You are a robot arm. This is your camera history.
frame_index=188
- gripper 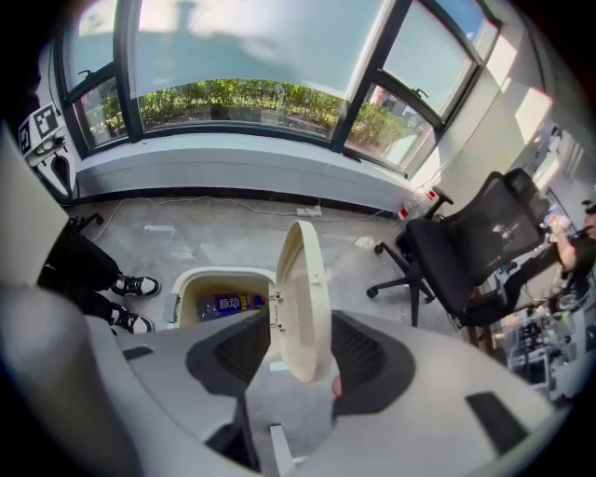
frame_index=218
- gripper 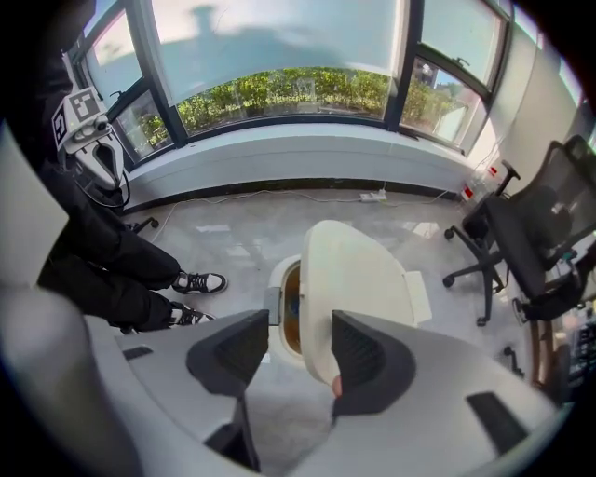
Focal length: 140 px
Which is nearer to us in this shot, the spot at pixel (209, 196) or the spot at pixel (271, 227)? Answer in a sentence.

The spot at pixel (271, 227) is in front.

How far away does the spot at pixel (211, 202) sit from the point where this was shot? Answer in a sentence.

I'd say 0.984 m.

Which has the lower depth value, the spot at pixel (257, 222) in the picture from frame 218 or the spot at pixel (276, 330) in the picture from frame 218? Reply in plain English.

Closer: the spot at pixel (276, 330) in the picture from frame 218

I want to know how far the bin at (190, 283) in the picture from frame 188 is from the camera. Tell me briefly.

Estimated at 0.283 m.

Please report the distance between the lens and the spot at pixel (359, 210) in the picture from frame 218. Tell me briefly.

About 0.855 m.

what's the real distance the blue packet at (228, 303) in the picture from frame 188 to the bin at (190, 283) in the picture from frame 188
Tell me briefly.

Around 0.128 m.

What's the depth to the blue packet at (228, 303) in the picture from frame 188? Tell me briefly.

0.367 m from the camera.

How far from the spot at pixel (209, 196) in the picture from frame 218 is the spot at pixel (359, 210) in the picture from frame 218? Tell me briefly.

1.150 m

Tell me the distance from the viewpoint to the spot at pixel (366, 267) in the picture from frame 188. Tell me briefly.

0.908 m, roughly.

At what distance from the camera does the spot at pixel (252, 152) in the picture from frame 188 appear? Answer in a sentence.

It's 0.711 m away.

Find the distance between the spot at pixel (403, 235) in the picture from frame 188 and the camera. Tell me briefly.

Maybe 1.050 m.

